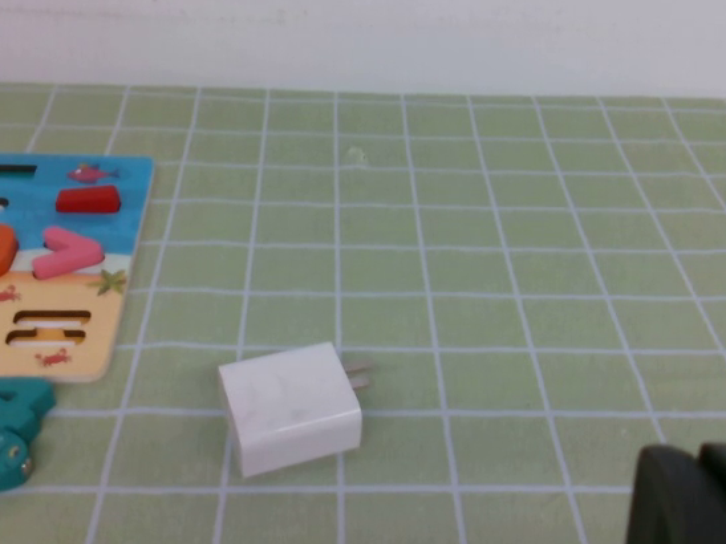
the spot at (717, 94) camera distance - 23.9 inches
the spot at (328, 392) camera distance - 13.2 inches
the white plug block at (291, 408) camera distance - 12.9 inches
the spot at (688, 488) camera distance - 3.8 inches
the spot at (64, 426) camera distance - 13.7 inches
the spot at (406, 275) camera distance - 17.2 inches
